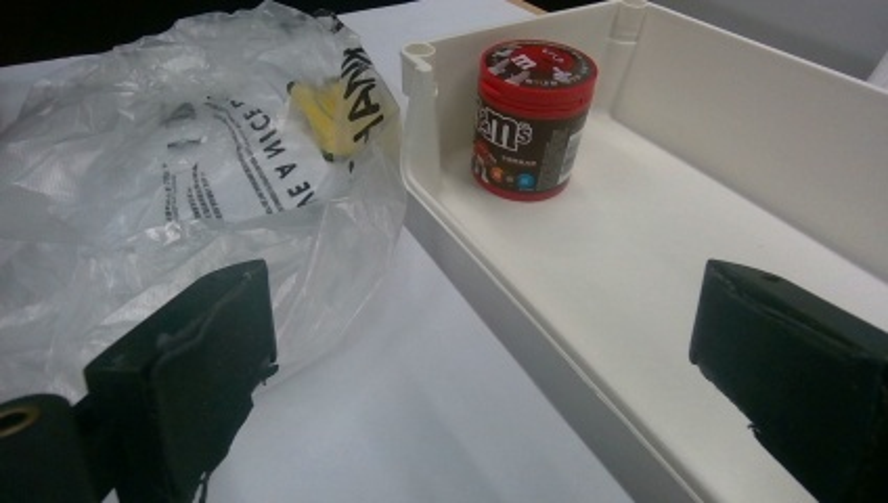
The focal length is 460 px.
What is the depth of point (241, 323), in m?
0.07
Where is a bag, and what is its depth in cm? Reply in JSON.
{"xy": [158, 179], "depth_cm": 27.0}
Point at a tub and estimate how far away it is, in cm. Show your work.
Position in the image: (533, 118)
Edges: (522, 200), (542, 40)
Apparent size = √((542 − 522)² + (200 − 40)²) = 161 px
Real size ≈ 9.1 cm
Depth = focal length × real size ÷ apparent size = 460 × 9.1 ÷ 161 = 26.0 cm
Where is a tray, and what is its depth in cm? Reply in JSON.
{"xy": [734, 135], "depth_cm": 28.6}
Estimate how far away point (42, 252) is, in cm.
19.1
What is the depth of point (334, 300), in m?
0.18
